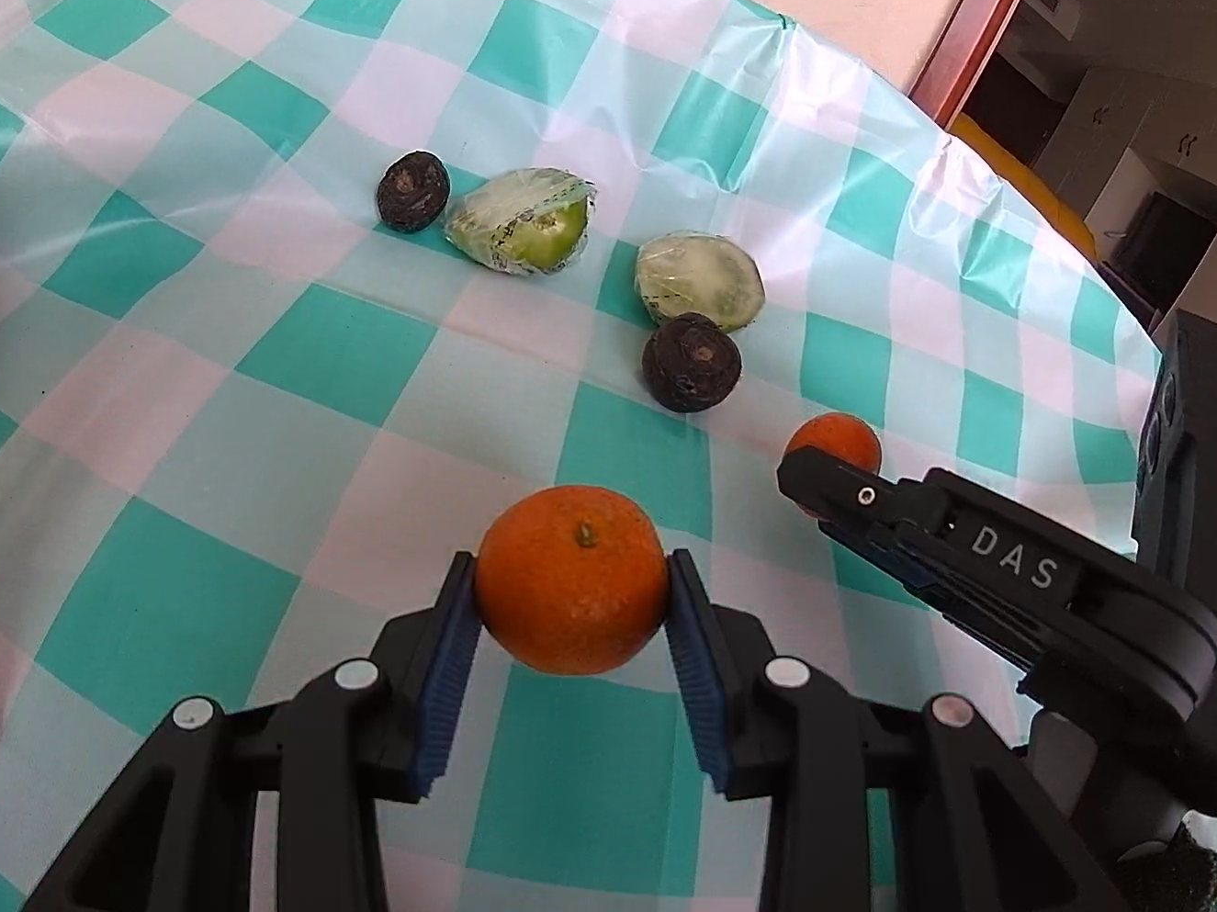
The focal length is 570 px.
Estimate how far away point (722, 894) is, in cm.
10.3
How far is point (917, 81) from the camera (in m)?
0.50
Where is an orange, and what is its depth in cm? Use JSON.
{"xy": [569, 568], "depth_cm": 10.0}
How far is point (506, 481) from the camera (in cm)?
17.4
